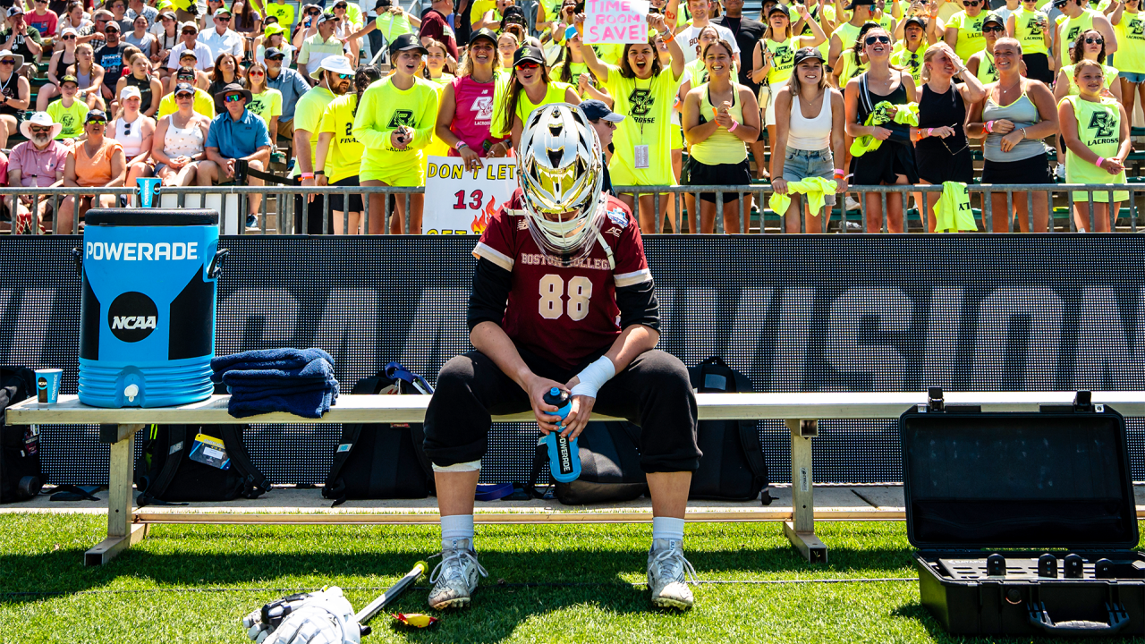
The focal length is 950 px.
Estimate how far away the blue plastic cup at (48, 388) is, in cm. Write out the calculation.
Edges: (48, 368), (48, 403)
True size ≈ 15.9 cm
Apparent size = 403 - 368 = 35 px
Distance from the camera = focal length × true size / apparent size = 950 × 15.9 / 35 = 431.6 cm
